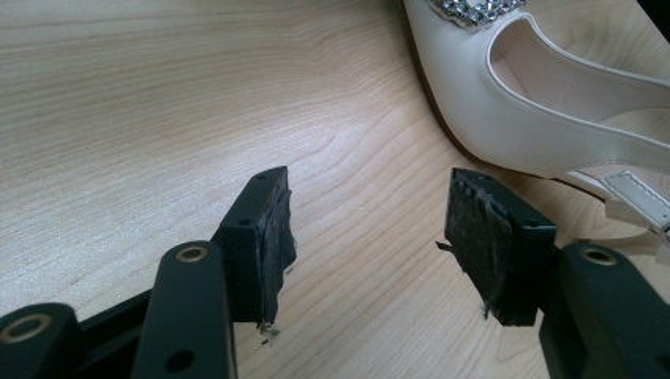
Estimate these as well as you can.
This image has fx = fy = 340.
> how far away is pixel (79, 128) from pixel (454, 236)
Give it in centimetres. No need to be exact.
13 centimetres
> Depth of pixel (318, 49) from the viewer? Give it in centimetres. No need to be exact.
18 centimetres
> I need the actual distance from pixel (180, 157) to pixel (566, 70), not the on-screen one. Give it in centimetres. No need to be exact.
21 centimetres
